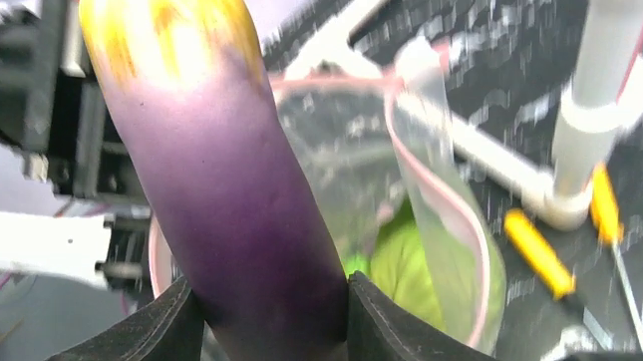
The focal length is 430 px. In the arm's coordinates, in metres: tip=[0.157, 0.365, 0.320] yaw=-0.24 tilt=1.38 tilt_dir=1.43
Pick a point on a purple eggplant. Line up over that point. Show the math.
Purple eggplant: pixel (227, 198)
Where the gripper would land: (276, 279)
Offset right in the picture ≈ 0.014 m, ignoring height (the point only appears left of the landing spot because of the viewpoint)
Offset up in the picture ≈ 0.000 m
Picture right, in the arm's axes = (cos(yaw), sin(yaw)) = (cos(-0.24), sin(-0.24)) = (0.971, -0.238)
Picture up, in the arm's axes = (-sin(yaw), cos(yaw)) = (0.238, 0.971)
Move = offset right × picture right + offset up × picture up = 0.014 × (0.971, -0.238) + 0.000 × (0.238, 0.971) = (0.014, -0.003) m
Goal = tip + move = (0.157, 0.365) + (0.014, -0.003) = (0.171, 0.362) m
Distance to move = √(0.014² + (-0.003)²) = 0.014 m
Lined up before the move (within 0.02 m)? 0.014 < 0.02, so yes
